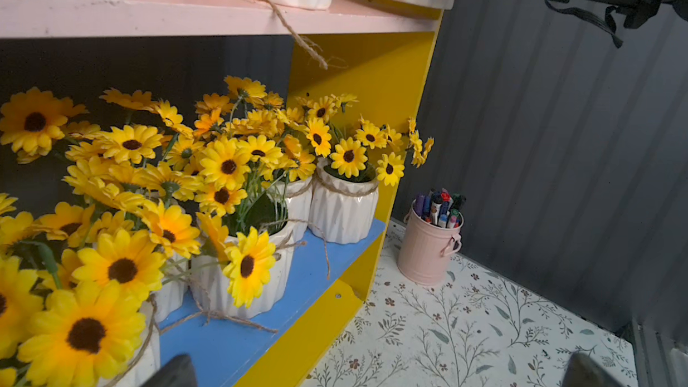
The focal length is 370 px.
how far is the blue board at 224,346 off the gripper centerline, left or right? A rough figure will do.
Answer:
Left 13cm.
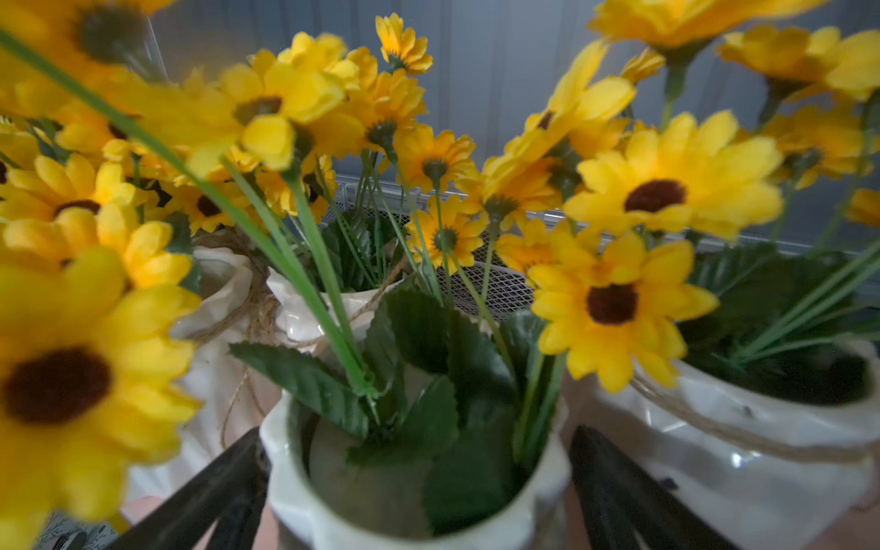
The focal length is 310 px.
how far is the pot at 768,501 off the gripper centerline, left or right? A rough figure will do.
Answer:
Right 10cm.
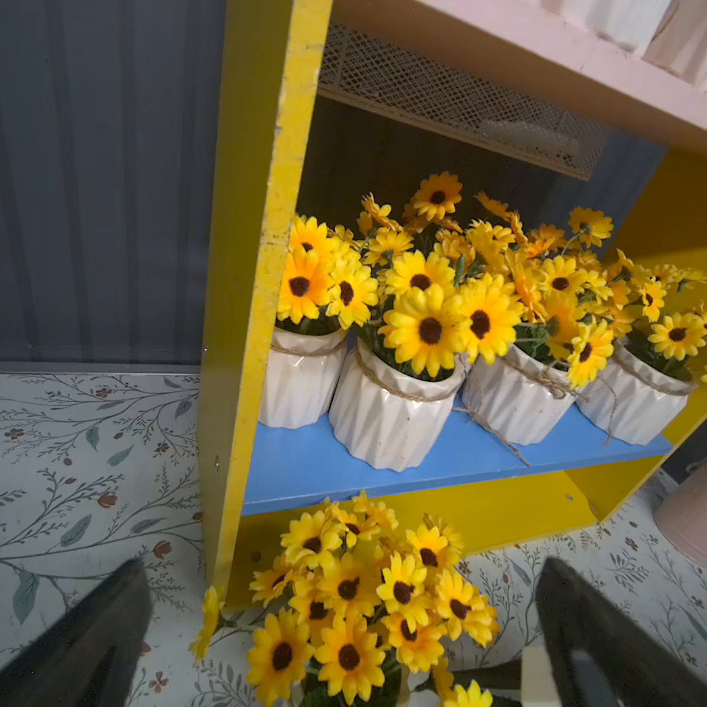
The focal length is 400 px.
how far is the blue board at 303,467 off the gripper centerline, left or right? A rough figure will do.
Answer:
Left 3cm.
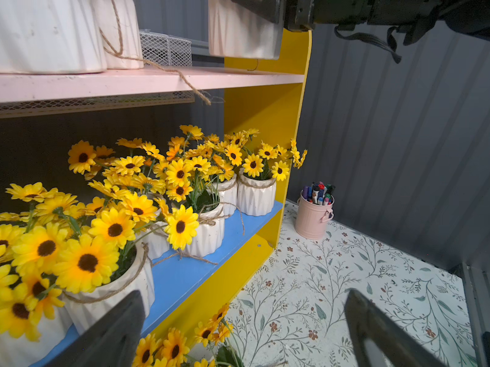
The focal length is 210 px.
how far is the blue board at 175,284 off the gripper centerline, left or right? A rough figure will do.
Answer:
Left 10cm.
